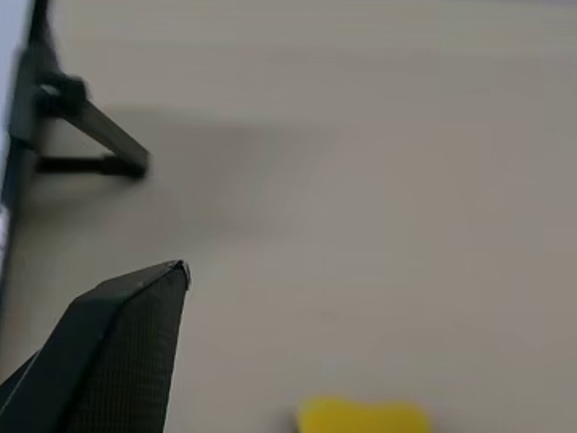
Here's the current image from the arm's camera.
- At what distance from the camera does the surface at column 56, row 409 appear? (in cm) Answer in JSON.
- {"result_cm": 6.2}
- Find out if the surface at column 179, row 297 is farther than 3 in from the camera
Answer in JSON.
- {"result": true}
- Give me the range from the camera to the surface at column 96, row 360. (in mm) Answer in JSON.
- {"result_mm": 68}
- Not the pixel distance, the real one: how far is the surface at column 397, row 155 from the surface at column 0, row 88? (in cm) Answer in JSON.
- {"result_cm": 18.6}
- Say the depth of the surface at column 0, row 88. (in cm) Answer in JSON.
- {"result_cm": 22.5}
